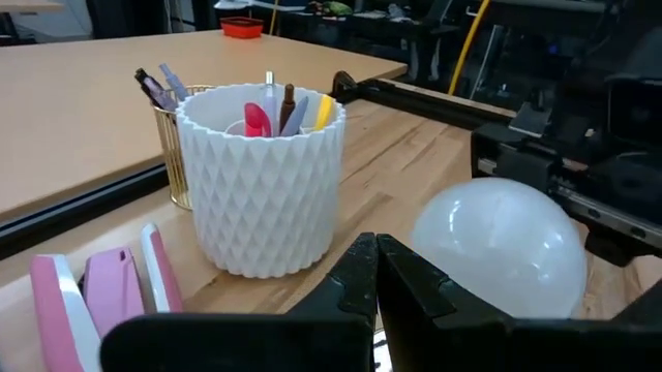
how wide would u say the white ribbed pen cup located at (264, 175) is
A: 19.3 cm
B: 10.9 cm
-> B
Length of the white ribbed pen cup located at (264, 175)?
A: 10.7 cm
B: 15.7 cm
-> B
How far do you reckon the bulb located at (502, 243) is from the white ribbed pen cup located at (264, 175)?
A: 13.8 cm
B: 7.6 cm
-> A
Distance of the white ribbed pen cup located at (264, 175) from the lens?
A: 35.1 cm
B: 59.3 cm
C: 20.8 cm
D: 99.9 cm
-> C
